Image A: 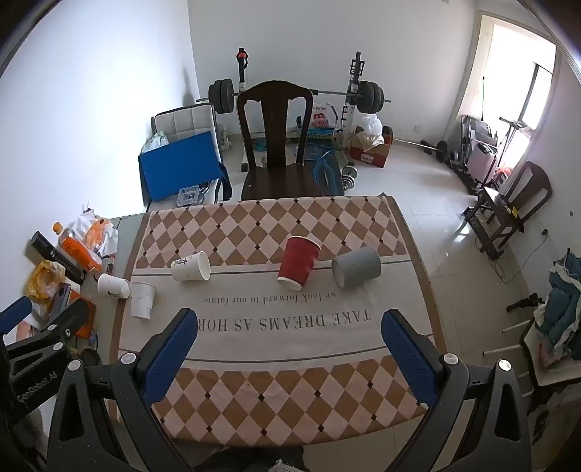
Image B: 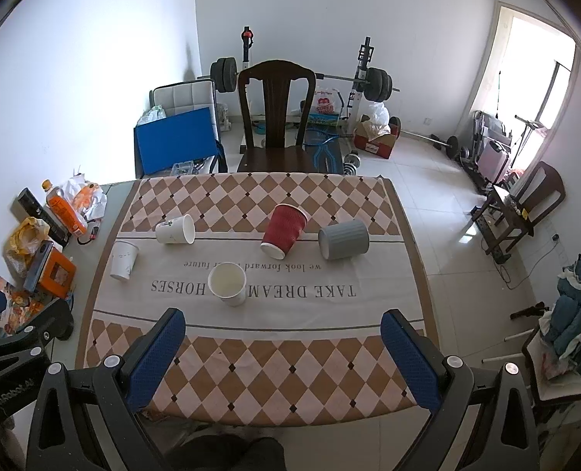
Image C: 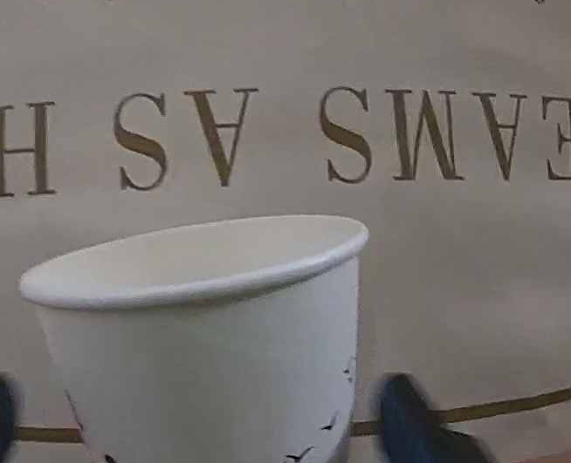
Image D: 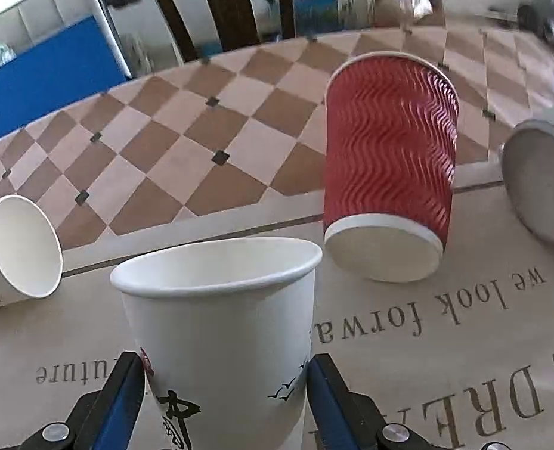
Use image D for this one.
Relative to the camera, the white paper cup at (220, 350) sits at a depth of 8 centimeters.
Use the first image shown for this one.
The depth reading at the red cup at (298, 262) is 51 centimeters.
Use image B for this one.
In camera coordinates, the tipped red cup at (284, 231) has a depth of 53 centimeters.
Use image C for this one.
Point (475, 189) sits 16 centimeters from the camera.
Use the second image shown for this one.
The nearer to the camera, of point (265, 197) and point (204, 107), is point (265, 197).
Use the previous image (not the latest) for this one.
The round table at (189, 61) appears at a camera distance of 15 centimeters.
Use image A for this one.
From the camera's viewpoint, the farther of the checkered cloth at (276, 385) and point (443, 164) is point (443, 164).
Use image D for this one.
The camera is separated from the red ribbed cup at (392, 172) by 16 centimeters.
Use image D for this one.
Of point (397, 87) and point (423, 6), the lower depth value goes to point (397, 87).
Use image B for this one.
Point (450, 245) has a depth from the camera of 151 centimeters.
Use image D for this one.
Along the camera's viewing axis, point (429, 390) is 16 centimeters out.
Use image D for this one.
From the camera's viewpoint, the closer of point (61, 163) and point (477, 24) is point (61, 163).
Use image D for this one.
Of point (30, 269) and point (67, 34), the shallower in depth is point (30, 269).
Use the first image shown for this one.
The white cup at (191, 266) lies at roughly 50 centimeters from the camera.
